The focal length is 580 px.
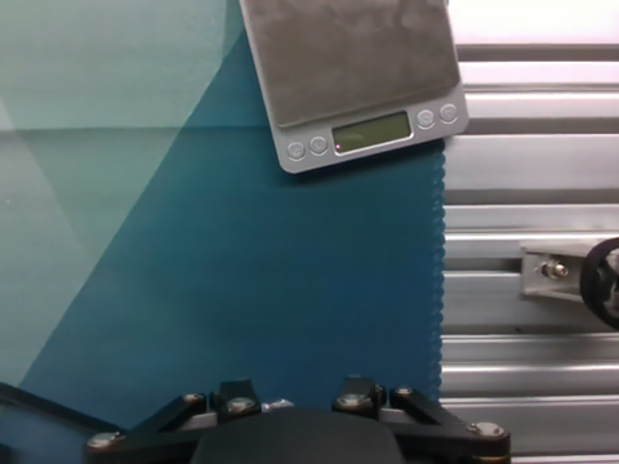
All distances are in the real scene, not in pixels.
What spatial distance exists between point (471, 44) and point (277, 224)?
14.7 centimetres

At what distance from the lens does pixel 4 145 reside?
1.046 feet

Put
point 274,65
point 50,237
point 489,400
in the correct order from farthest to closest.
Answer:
1. point 489,400
2. point 50,237
3. point 274,65

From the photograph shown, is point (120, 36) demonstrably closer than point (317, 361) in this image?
Yes

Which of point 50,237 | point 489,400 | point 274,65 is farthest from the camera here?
point 489,400

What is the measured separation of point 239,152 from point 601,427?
27.4cm

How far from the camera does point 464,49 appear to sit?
322mm

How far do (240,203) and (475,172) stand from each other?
0.135 metres

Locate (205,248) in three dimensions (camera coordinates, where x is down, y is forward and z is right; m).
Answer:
(0.009, 0.331, -0.059)

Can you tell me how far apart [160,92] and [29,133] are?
7.5cm

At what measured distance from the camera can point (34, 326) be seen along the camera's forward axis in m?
0.334

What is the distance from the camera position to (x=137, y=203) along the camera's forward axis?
326 millimetres

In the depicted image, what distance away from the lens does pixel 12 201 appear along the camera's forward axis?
323mm

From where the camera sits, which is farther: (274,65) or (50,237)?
(50,237)

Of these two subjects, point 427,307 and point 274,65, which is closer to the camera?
point 274,65

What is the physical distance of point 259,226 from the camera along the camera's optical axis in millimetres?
330

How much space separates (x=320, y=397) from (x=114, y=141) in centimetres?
18.9

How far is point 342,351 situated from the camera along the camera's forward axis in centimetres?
34.3

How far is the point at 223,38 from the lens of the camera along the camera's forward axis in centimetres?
31.4

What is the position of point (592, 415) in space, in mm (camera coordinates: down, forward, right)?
(111, 357, 172)

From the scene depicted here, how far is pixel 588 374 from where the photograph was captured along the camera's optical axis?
353 millimetres

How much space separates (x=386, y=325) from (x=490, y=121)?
13.1 cm

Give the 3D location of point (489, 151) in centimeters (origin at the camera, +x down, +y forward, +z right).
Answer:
(-4.6, 33.1, 10.2)
